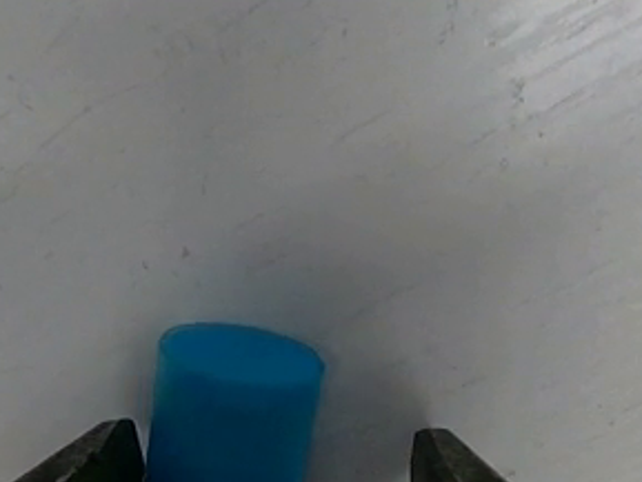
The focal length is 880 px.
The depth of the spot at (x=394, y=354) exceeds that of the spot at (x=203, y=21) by 2 centimetres.
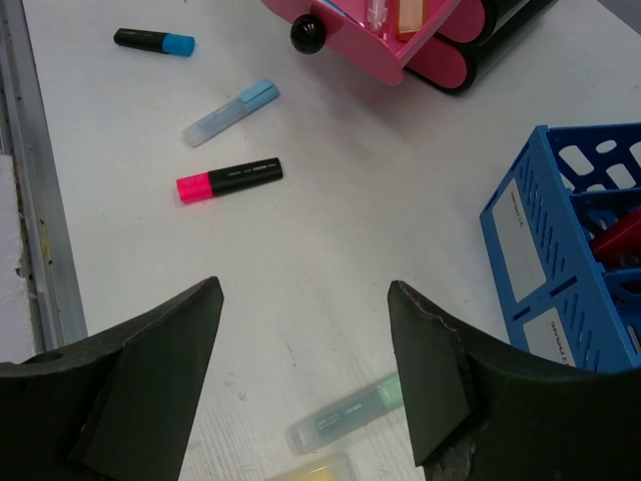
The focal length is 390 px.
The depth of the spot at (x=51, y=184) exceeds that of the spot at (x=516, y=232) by 11 centimetres.
